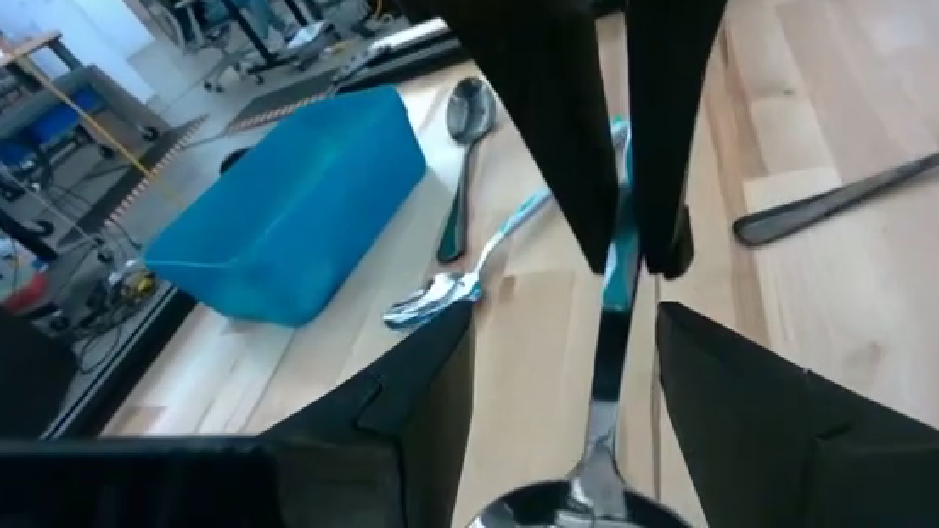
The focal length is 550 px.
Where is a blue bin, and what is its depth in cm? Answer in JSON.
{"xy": [262, 248], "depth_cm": 31.4}
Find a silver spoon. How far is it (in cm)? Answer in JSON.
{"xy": [454, 284], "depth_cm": 30.1}
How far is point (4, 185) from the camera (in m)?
2.894
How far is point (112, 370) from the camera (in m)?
0.369
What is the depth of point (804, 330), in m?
0.214
